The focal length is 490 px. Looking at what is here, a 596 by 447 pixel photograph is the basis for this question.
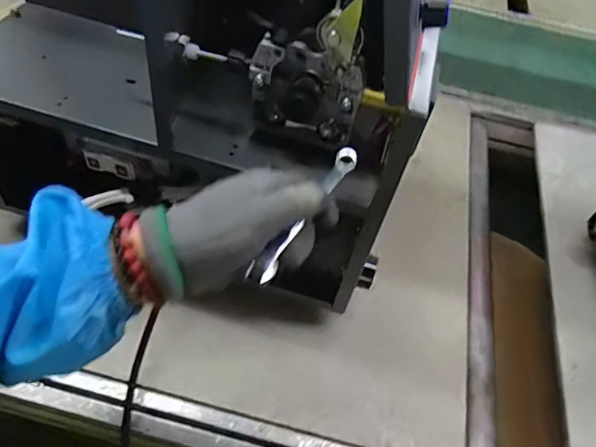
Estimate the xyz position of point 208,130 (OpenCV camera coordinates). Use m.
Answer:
(-0.081, -0.085, 0.447)

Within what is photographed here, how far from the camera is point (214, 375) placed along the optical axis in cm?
53.1

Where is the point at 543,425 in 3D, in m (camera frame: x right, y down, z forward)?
(0.350, 0.288, 0.703)

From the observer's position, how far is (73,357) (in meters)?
0.319

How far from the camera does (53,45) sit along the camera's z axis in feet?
1.613

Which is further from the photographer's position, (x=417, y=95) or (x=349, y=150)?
(x=349, y=150)

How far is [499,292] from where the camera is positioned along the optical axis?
80.6cm

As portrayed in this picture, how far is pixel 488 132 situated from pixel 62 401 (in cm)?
76.1

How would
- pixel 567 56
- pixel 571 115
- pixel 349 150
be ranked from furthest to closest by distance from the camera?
pixel 567 56 > pixel 571 115 > pixel 349 150

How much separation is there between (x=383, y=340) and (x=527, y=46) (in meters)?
0.748

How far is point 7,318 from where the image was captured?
0.285 metres

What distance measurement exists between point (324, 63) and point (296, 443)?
1.180ft

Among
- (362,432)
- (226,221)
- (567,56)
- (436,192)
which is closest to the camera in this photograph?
(226,221)

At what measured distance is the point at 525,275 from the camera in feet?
2.614

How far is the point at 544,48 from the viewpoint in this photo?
1.007 metres

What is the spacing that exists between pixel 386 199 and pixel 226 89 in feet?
0.638

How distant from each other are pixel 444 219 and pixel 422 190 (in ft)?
0.168

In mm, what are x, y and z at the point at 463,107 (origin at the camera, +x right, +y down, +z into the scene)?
(290, -203, 867)

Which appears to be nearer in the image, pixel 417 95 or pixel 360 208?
pixel 417 95

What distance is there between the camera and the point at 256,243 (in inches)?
12.62

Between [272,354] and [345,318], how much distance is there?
95 millimetres

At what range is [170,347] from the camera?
53.4 centimetres

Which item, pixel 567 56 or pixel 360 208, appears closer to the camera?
pixel 360 208
